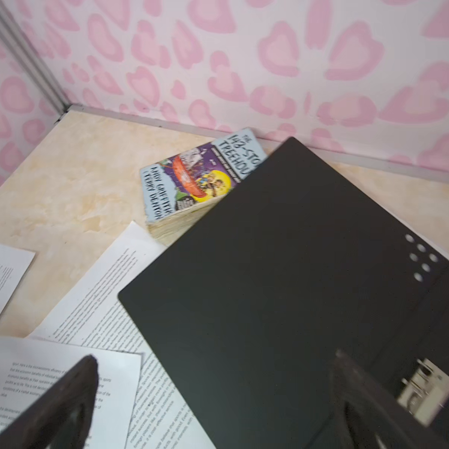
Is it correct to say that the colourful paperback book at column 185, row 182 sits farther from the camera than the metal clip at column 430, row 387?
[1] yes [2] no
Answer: 1
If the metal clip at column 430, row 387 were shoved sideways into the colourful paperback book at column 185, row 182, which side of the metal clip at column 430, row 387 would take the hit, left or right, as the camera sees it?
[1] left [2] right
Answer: 1
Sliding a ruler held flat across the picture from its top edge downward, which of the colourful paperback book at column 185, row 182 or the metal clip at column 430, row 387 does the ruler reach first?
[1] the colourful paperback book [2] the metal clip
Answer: 1
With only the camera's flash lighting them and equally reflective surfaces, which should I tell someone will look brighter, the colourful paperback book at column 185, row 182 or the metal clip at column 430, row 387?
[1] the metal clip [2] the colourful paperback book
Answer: 1
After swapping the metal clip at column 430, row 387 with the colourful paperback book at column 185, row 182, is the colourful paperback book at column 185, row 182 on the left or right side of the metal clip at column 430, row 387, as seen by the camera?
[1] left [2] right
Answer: 2
